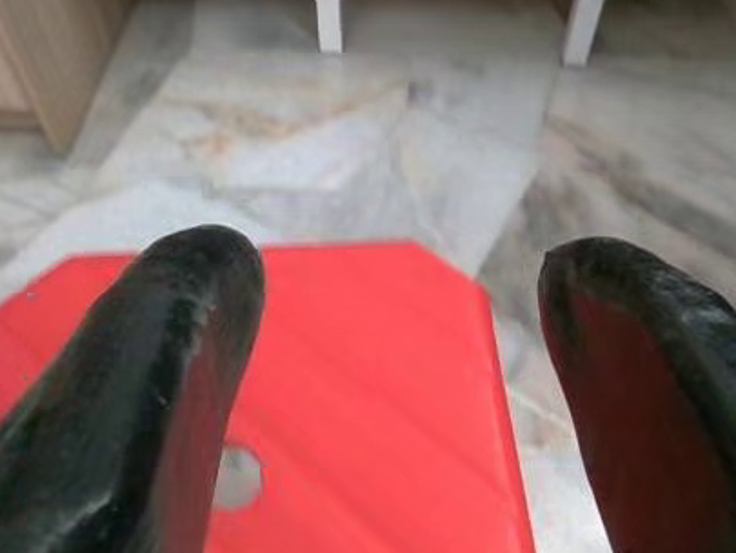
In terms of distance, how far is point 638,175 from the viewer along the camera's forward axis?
1.028 m

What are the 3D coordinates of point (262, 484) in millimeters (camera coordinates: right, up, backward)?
(-47, -90, -317)

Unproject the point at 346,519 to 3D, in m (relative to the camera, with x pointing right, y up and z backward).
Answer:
(-0.010, -0.102, -0.308)

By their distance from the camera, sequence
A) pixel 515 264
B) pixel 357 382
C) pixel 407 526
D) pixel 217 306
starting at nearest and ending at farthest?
pixel 217 306 < pixel 407 526 < pixel 357 382 < pixel 515 264

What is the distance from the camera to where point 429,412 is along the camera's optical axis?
338mm

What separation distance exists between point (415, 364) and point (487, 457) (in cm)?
5.6

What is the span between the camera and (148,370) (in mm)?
62

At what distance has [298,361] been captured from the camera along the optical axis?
1.162ft

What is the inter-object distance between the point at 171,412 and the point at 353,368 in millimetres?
292

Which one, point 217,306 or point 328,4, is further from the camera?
point 328,4

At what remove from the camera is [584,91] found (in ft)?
3.730

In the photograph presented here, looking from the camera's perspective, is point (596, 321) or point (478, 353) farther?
point (478, 353)

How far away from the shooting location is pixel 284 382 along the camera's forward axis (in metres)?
0.347

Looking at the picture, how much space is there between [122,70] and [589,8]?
73.9 centimetres

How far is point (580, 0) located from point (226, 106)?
0.562 m

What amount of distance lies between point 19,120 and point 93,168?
11.3cm

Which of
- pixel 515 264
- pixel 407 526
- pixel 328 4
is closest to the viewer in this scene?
pixel 407 526

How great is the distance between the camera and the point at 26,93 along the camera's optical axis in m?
0.944

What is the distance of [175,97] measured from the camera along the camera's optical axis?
112.2cm

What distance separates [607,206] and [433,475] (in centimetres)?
76.1

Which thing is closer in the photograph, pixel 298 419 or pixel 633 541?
pixel 633 541

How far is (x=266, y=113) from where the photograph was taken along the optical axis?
3.616 feet

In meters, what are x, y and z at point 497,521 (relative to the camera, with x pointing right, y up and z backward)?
(0.053, -0.103, -0.307)
